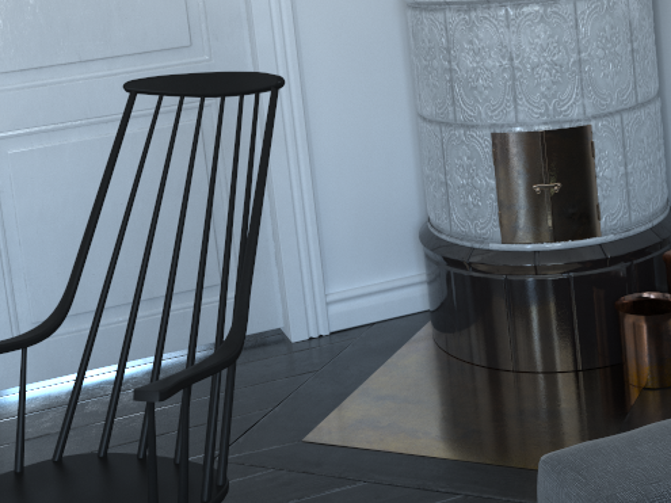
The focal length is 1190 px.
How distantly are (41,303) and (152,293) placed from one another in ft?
1.06

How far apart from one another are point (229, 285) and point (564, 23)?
4.43ft

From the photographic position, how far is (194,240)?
12.1 ft

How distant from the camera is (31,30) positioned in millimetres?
3393

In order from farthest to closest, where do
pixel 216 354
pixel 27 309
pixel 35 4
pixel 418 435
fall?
pixel 27 309 → pixel 35 4 → pixel 418 435 → pixel 216 354

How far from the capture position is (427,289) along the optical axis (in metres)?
3.65

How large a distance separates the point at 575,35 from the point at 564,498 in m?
1.61

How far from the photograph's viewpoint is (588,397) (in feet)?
10.3

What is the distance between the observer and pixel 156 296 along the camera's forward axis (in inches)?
146

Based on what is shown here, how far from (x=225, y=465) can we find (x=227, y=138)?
1590 mm

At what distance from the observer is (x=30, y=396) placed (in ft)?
11.9

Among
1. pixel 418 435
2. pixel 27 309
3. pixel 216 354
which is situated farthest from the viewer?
pixel 27 309

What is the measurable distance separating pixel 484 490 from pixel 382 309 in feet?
3.73

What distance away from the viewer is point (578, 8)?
121 inches

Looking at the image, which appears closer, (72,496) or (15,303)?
(72,496)

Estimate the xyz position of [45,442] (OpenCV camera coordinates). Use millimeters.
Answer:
(-760, 488, 3311)

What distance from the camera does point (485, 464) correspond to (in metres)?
2.89

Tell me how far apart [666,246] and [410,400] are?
2.72 ft

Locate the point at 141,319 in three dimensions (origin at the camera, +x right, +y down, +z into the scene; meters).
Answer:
(-0.58, 0.20, 3.71)

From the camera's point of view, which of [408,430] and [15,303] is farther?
[15,303]

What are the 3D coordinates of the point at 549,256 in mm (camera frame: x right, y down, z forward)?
(574, 13, 3235)

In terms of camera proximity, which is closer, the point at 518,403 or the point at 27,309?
the point at 518,403

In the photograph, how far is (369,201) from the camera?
3772 millimetres
